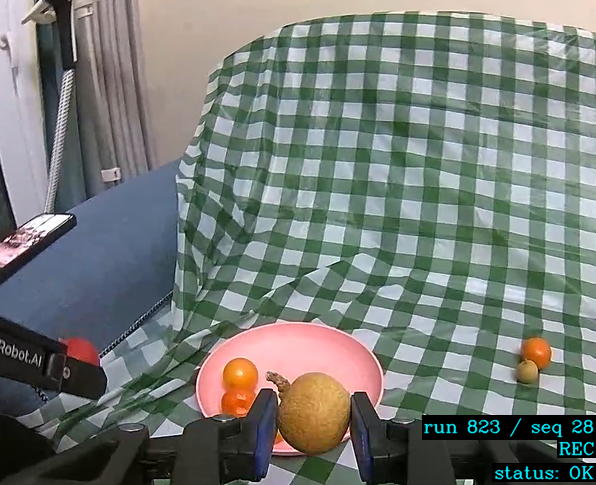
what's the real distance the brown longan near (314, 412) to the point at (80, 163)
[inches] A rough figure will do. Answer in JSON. {"estimate_in": 39}
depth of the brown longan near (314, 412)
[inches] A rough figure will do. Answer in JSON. {"estimate_in": 5}
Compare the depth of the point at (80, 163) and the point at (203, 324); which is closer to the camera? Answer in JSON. {"estimate": "point at (203, 324)"}
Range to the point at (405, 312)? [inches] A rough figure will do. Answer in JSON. {"estimate_in": 22}
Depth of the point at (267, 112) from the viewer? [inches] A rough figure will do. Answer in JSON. {"estimate_in": 30}
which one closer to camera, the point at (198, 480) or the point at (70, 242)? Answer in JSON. {"estimate": "point at (198, 480)"}
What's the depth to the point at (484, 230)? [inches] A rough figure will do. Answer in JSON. {"estimate_in": 25}
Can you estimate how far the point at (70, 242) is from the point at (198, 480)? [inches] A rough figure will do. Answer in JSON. {"estimate_in": 19}
